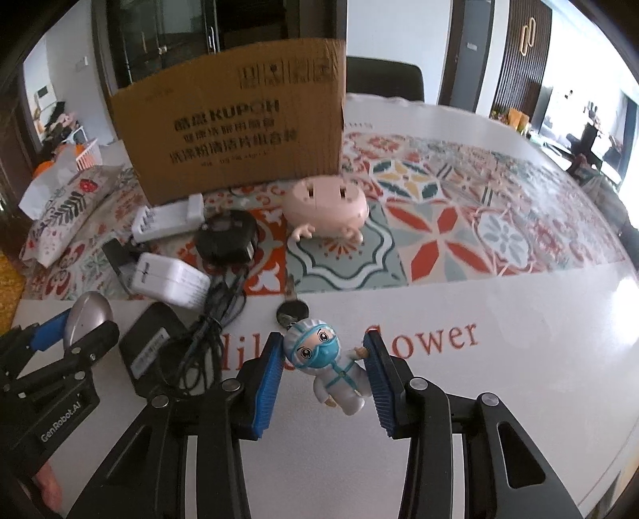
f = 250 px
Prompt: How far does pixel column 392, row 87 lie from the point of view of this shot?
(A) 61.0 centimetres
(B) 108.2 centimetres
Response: (A)

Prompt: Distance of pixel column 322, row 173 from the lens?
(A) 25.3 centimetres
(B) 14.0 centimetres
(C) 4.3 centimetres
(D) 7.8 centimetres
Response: (A)

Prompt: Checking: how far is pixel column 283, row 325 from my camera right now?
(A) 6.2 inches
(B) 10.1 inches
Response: (A)

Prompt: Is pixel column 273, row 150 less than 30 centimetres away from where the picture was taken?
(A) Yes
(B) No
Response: (A)

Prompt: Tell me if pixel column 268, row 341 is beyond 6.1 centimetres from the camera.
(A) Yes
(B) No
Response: (A)

